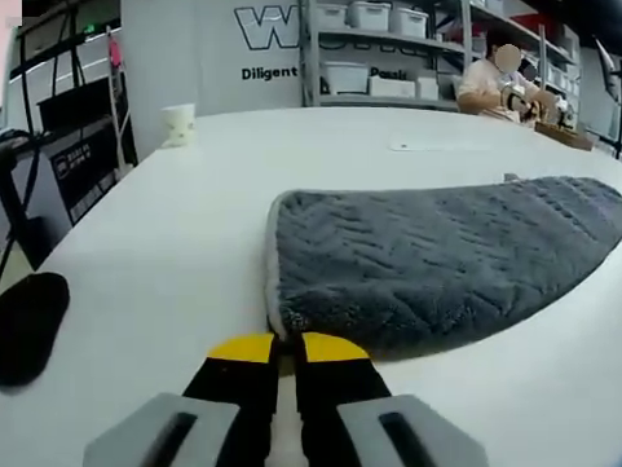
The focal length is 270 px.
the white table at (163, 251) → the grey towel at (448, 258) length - 22 centimetres
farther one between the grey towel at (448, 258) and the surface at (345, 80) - the surface at (345, 80)
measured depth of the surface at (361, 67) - 204 centimetres
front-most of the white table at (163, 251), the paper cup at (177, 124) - the white table
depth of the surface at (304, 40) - 209 centimetres
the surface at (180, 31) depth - 174 centimetres
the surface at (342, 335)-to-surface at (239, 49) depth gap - 195 centimetres
